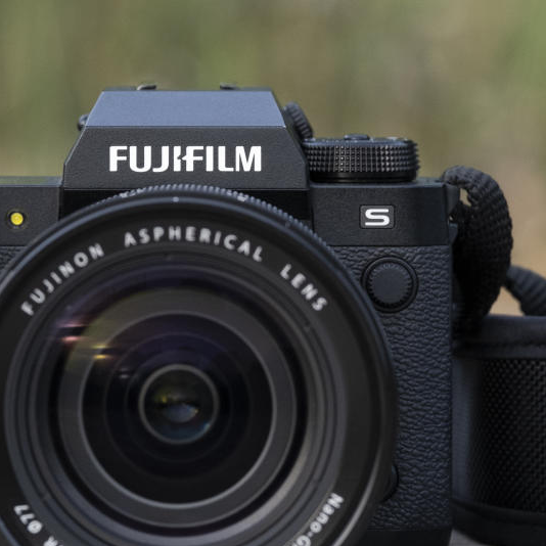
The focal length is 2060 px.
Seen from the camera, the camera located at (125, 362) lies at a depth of 40 cm.
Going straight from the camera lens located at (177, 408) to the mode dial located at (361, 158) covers 7 cm.
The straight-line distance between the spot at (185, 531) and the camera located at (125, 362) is 3 cm.
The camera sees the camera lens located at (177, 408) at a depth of 40 cm.
